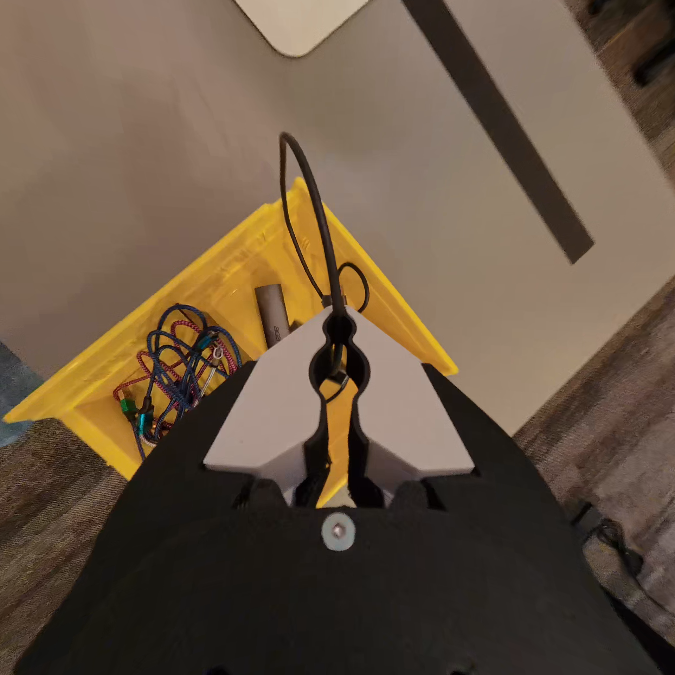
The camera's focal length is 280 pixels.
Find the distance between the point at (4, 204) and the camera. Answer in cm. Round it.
28 cm

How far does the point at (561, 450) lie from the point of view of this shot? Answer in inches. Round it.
48 in

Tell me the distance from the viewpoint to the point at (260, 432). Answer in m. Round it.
0.07 m

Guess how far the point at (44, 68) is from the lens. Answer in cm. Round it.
28 cm

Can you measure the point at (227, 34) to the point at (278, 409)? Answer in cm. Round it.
42 cm

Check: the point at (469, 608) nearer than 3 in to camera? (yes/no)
yes

